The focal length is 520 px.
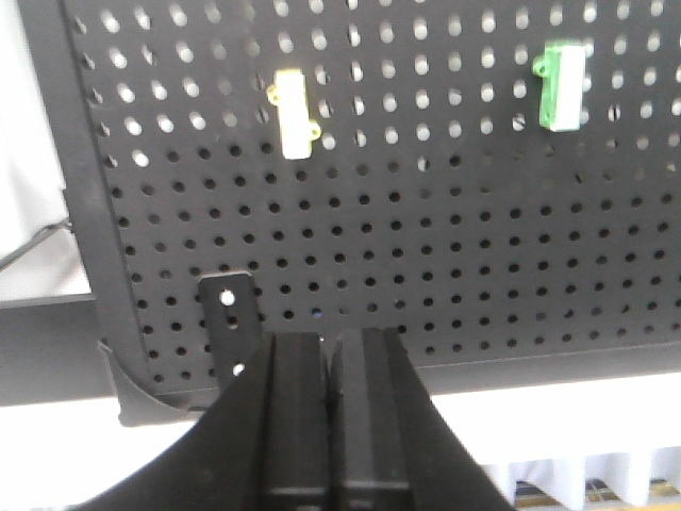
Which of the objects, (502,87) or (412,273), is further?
(412,273)

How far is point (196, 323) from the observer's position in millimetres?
299

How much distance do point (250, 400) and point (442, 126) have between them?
0.693ft

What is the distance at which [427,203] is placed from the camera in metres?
0.278

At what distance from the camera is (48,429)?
0.327 m

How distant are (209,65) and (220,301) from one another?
125 mm

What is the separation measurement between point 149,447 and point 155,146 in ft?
0.582

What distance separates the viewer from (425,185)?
27.5 cm

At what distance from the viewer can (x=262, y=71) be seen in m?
0.253

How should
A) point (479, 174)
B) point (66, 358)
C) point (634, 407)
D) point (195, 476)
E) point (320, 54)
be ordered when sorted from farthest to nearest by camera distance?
point (66, 358) → point (634, 407) → point (479, 174) → point (320, 54) → point (195, 476)

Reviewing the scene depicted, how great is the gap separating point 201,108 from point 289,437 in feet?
0.688

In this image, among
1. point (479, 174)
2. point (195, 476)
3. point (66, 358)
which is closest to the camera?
point (195, 476)

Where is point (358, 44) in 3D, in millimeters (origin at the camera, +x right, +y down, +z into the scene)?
(13, -90, 252)

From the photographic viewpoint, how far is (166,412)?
12.49 inches

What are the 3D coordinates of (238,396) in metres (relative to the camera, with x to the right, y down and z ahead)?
(-0.014, 0.026, 0.083)

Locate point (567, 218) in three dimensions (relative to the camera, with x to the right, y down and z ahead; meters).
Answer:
(0.127, -0.007, 0.284)

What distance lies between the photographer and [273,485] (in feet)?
0.230

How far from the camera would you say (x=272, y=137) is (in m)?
0.264

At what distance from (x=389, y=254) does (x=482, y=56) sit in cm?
11.0

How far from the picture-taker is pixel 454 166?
0.900ft

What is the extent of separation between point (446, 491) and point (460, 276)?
23.5cm

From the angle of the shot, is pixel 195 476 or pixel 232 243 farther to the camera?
pixel 232 243
